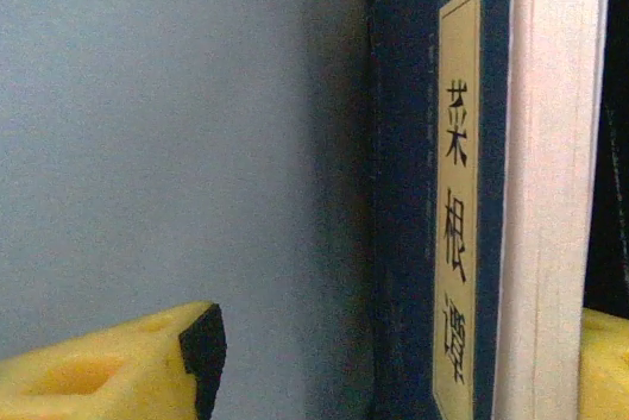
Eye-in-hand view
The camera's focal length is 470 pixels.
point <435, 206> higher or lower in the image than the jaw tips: Higher.
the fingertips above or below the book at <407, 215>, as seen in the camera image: Below.
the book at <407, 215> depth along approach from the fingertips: 4 cm.
